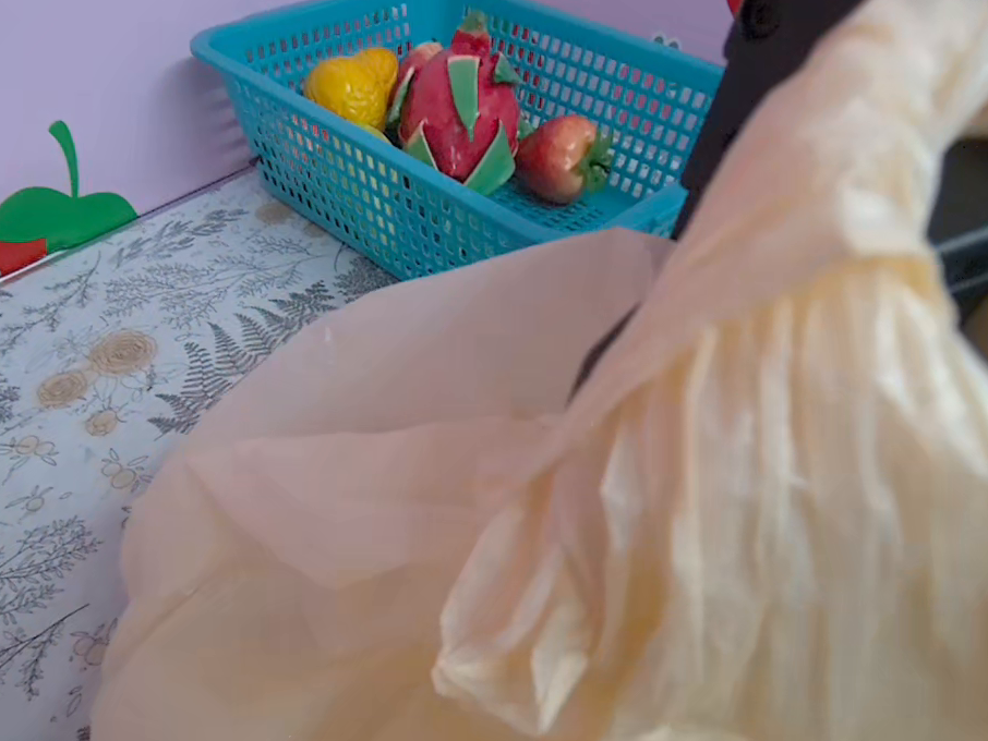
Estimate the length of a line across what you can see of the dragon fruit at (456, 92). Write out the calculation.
True span: about 9.3 cm
Edges: (424, 62), (514, 149)
Span in the image = sqrt((514 - 424)^2 + (149 - 62)^2) = 125 px
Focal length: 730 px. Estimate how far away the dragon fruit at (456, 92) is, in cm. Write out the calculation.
Distance = focal length * true span / span in the image = 730 * 9.3 / 125 = 54.3 cm
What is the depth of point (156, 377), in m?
0.438
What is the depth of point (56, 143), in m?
0.520
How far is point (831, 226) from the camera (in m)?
0.062
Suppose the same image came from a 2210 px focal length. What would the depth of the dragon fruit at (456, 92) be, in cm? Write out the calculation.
Distance = focal length * true span / span in the image = 2210 * 9.3 / 125 = 164.4 cm
